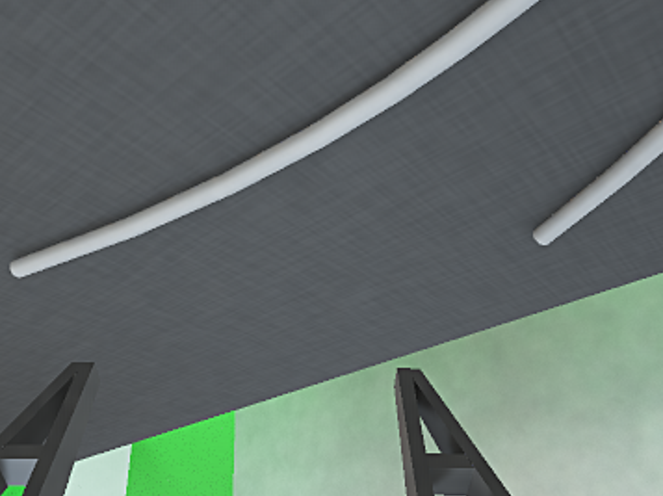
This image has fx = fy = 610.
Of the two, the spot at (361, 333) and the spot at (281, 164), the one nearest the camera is the spot at (281, 164).
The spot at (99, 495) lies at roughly 2508 mm from the camera.
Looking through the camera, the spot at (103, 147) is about 173 mm away.
